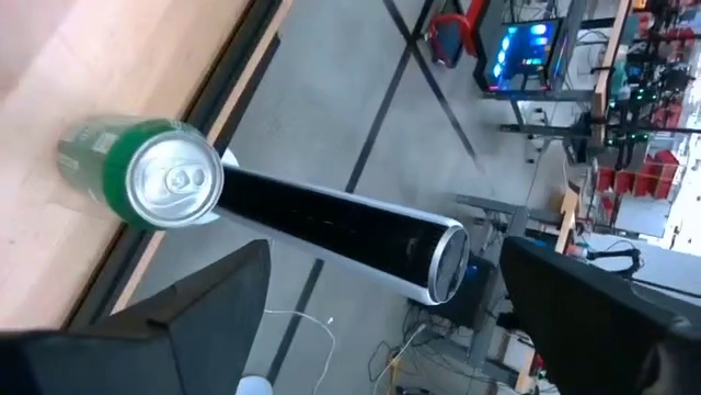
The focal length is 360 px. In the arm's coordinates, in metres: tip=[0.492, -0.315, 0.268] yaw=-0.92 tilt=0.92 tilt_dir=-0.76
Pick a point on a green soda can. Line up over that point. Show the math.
Green soda can: at (139, 162)
Going straight down, the gripper lands at: (157, 194)
Gap right in the image ≈ -0.007 m
Gap up in the image ≈ 0.018 m
Image right, in the arm's axes = (cos(yaw), sin(yaw)) = (cos(-0.92), sin(-0.92)) = (0.606, -0.796)
Image up, in the arm's axes = (-sin(yaw), cos(yaw)) = (0.796, 0.606)
Move = gap right * image right + gap up * image up = -0.007 * (0.606, -0.796) + 0.018 * (0.796, 0.606) = (0.010, 0.016) m
Target = tip + move = (0.492, -0.315) + (0.010, 0.016) = (0.502, -0.299) m
Length of the move = sqrt(0.010^2 + 0.016^2) = 0.019 m
Lined up already (within 0.02 m)? 0.019 < 0.02, so yes
